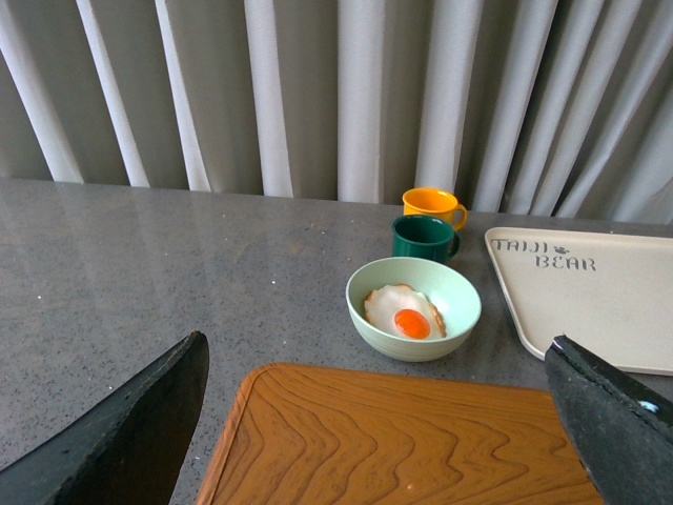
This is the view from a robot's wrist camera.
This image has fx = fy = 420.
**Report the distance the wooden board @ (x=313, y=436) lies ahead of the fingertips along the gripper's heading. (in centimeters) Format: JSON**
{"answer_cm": 13.5}

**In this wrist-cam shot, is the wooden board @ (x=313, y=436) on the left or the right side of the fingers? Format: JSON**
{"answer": "left"}

